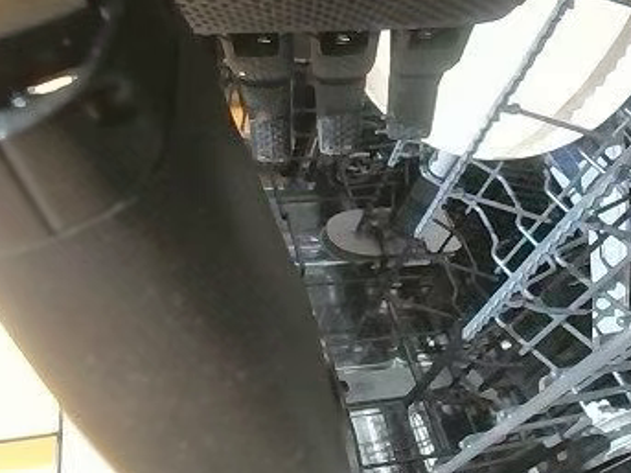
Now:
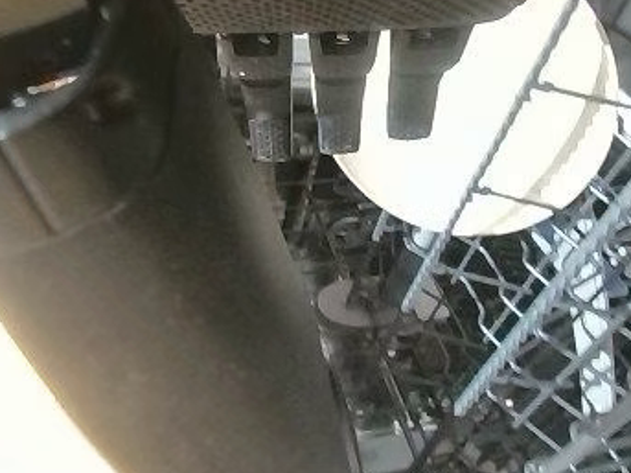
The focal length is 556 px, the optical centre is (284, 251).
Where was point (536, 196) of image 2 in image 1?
[566, 117]
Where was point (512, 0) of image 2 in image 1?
on the gripper
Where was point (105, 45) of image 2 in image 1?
on the gripper
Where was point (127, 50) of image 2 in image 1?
on the gripper
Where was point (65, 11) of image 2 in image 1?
on the gripper
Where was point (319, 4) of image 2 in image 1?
on the gripper
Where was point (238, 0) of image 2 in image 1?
on the gripper
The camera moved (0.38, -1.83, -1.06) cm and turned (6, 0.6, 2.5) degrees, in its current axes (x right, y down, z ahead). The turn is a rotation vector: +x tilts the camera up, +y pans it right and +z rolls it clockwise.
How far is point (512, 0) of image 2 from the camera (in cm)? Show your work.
In image 1: it moves with the camera, so can't triangulate
Depth ≈ 7.1 cm
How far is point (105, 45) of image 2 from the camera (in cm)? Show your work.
In image 1: it moves with the camera, so can't triangulate
Depth ≈ 4.3 cm
